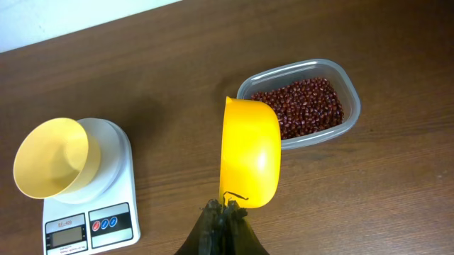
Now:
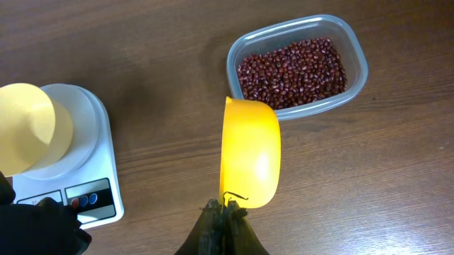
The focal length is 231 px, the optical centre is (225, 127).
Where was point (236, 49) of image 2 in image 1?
[245, 88]
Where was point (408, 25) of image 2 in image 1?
[398, 66]
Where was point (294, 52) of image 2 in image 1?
[296, 89]
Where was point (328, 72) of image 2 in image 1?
[327, 107]
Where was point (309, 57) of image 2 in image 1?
[309, 94]
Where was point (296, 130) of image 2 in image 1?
[301, 159]
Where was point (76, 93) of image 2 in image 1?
[104, 126]
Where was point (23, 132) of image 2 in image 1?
[58, 161]
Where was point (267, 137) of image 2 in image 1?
moved
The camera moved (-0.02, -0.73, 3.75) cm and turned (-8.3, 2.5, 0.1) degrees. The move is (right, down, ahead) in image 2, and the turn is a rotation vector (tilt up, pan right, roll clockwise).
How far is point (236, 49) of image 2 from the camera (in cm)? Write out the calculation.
Match in image 1: (245, 88)
Lens distortion: small
Without the rotation = (245, 88) rotated by (8.3, -2.5, -0.1) degrees = (235, 53)
Disparity in y = 53 - 49 = 4 px, too small to triangulate
Depth ≈ 28.9 cm
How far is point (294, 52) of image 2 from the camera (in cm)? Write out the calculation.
Match in image 1: (296, 89)
Lens distortion: small
Without the rotation = (296, 89) rotated by (8.3, -2.5, -0.1) degrees = (287, 54)
Disparity in x = 287 - 294 = -7 px, too small to triangulate
Depth ≈ 31.2 cm
